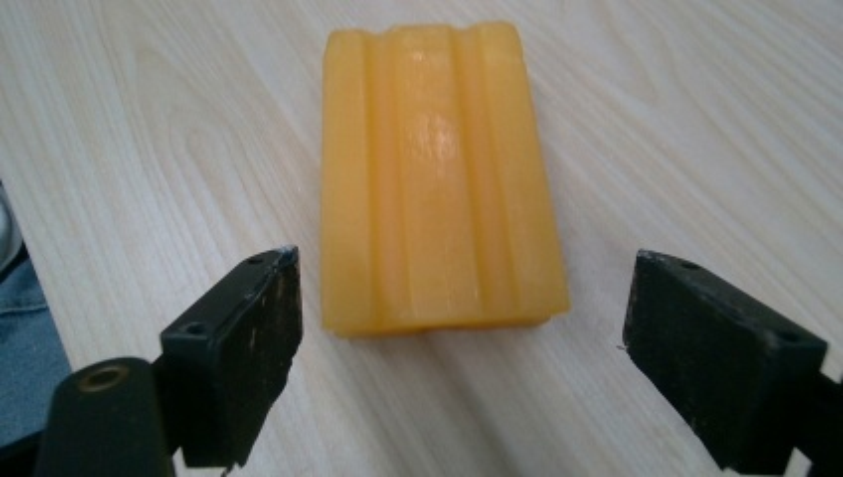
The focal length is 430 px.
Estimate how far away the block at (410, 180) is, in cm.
13.6
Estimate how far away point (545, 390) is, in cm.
14.3
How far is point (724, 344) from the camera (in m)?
0.068
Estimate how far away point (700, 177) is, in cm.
16.4
